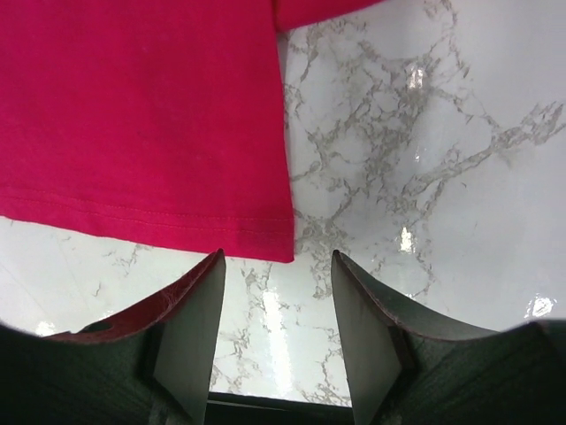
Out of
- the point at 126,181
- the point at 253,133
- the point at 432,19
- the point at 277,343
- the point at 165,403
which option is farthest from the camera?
the point at 277,343

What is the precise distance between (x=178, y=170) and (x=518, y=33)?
13.7 centimetres

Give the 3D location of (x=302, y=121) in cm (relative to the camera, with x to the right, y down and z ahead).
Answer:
(0.8, -3.6, 13.7)

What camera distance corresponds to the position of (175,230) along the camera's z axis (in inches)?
6.80

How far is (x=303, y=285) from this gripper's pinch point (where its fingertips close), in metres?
0.030

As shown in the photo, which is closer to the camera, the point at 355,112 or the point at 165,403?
the point at 165,403

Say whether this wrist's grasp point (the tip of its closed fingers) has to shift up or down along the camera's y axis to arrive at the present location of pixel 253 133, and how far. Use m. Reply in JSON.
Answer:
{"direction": "up", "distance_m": 0.053}

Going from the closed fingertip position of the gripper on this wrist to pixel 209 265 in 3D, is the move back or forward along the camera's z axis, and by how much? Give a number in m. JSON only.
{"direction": "back", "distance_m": 0.023}

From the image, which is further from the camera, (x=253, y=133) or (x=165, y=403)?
(x=253, y=133)

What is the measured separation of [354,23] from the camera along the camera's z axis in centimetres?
11.8

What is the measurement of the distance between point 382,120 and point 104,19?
11.4 centimetres

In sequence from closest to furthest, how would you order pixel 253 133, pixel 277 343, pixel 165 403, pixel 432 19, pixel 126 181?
pixel 165 403, pixel 432 19, pixel 253 133, pixel 126 181, pixel 277 343

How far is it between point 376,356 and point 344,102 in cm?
9.0

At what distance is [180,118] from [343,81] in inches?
2.64

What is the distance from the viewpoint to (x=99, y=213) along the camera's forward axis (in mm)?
178

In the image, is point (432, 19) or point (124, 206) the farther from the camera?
point (124, 206)

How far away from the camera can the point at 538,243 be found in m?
0.138

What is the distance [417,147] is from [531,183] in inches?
1.75

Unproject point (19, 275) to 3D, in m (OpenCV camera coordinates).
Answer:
(-0.166, 0.040, 0.217)

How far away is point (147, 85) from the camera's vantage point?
13.9 cm

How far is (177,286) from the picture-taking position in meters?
0.105

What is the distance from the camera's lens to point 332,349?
18.6cm

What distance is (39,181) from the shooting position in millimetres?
176

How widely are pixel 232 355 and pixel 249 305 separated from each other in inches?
1.68

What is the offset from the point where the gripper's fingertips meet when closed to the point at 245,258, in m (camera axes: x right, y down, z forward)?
(-0.016, 0.002, 0.024)

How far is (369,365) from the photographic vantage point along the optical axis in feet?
0.286

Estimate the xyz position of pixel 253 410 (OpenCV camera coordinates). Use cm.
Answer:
(-1.9, 13.0, 22.7)
